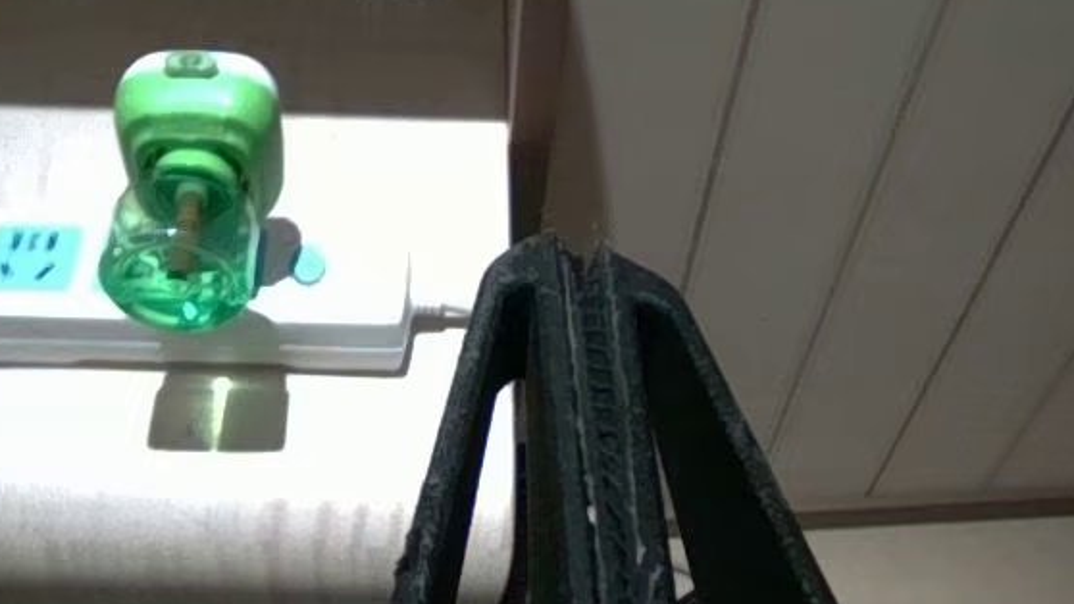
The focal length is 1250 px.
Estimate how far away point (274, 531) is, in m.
0.391
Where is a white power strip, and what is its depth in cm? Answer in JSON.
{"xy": [24, 306], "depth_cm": 41.8}
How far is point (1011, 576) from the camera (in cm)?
117.9
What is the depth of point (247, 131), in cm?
37.4
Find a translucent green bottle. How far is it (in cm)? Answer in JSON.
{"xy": [195, 95], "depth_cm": 37.1}
